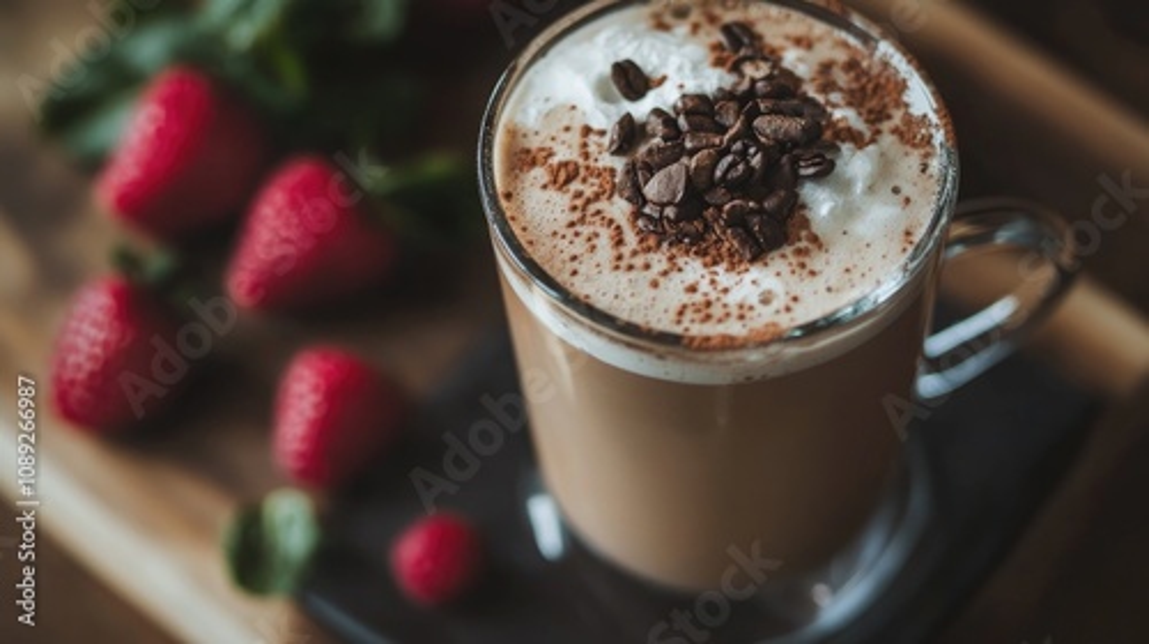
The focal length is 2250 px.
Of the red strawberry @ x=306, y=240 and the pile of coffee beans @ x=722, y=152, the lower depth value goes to the pile of coffee beans.
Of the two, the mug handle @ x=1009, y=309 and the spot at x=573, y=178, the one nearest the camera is the spot at x=573, y=178.
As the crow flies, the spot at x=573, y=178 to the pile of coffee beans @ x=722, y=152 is 26 mm.
